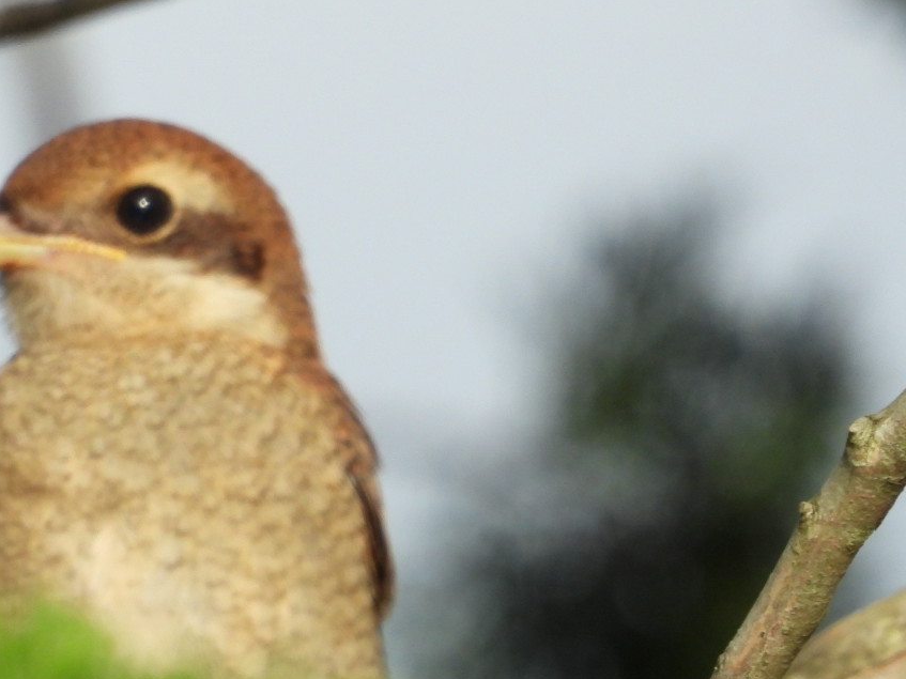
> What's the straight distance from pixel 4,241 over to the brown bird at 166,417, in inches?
1.2
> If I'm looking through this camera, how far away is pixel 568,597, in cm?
43.0
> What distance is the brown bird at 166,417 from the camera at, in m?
0.323
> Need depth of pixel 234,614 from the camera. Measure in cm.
31.3
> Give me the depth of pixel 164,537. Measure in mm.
313
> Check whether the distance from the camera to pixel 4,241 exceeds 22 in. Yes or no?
no
